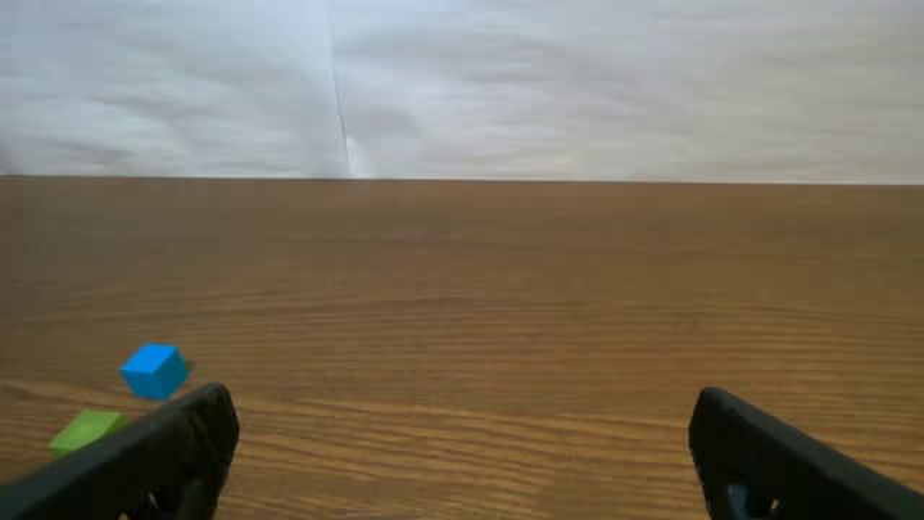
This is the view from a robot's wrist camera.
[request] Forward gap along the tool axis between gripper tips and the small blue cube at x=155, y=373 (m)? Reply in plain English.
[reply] The axial distance from the jaws to the small blue cube at x=155, y=373 is 0.169 m.
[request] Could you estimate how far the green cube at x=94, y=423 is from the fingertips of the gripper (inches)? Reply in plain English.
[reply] Measured from the fingertips, the green cube at x=94, y=423 is 11.4 in away.
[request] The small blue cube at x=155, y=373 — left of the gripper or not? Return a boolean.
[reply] true
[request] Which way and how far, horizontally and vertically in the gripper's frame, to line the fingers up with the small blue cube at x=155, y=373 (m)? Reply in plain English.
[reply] The sideways and vertical offset from the gripper's axis to the small blue cube at x=155, y=373 is 0.211 m left and 0.142 m down.
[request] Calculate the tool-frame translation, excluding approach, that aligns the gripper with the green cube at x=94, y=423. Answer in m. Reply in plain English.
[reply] To center the green cube at x=94, y=423 on the tool axis, the gripper moves 0.221 m left and 0.142 m down.
